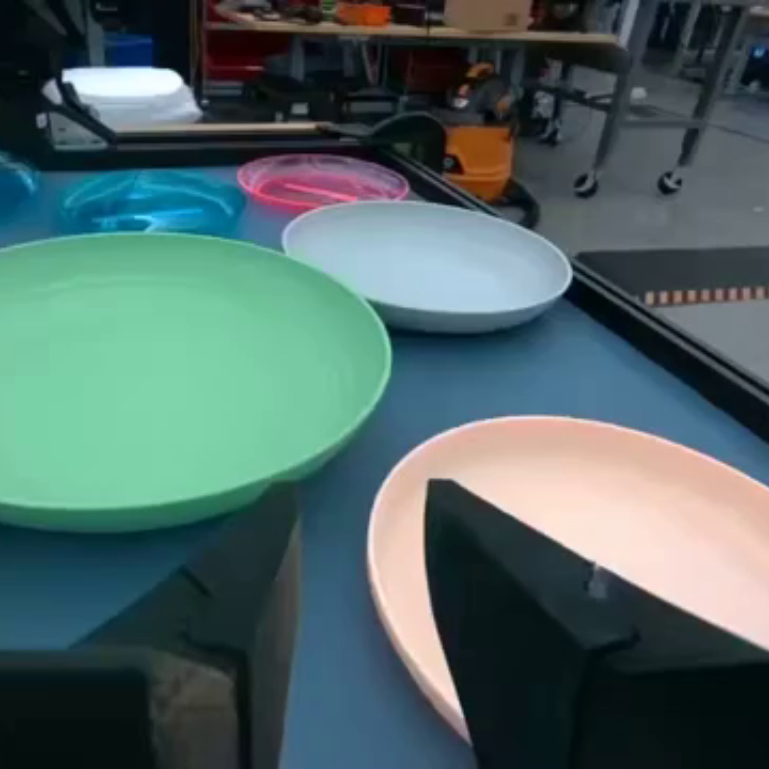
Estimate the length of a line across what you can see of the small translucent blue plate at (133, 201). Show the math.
Real span ≈ 14.5 cm
Edge pixels: (63, 200), (244, 205)
Apparent span = √((244 − 63)² + (205 − 200)²) = 181 px
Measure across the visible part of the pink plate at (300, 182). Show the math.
Real span ≈ 15.8 cm
Edge pixels: (240, 182), (406, 182)
Apparent span = 406 − 240 = 166 px
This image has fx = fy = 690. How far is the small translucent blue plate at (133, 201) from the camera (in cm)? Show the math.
Distance = focal length × real span ÷ apparent span = 690 × 14.5 ÷ 181 = 55.3 cm
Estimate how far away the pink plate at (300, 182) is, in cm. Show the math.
Distance = focal length × real span ÷ apparent span = 690 × 15.8 ÷ 166 = 65.7 cm
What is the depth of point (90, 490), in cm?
27.0
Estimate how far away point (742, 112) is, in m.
5.289
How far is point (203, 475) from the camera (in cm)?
28.1
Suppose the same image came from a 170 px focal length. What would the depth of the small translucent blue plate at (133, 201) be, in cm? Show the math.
Distance = focal length × real span ÷ apparent span = 170 × 14.5 ÷ 181 = 13.6 cm
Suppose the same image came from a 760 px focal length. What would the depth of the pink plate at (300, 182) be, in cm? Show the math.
Distance = focal length × real span ÷ apparent span = 760 × 15.8 ÷ 166 = 72.3 cm
